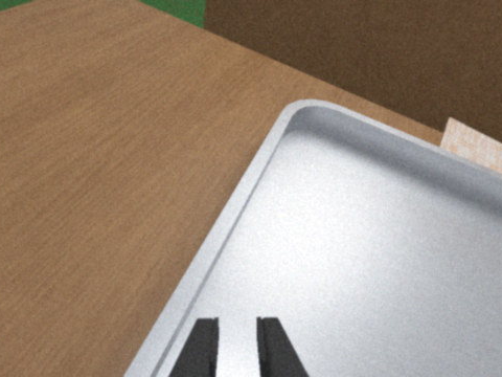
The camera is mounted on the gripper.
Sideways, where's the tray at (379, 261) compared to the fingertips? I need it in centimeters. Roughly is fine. right by 8 centimeters
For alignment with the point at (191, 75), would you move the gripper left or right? left
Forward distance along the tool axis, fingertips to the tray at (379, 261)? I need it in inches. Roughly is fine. 3 inches
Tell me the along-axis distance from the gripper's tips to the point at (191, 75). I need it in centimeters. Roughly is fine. 20 centimeters
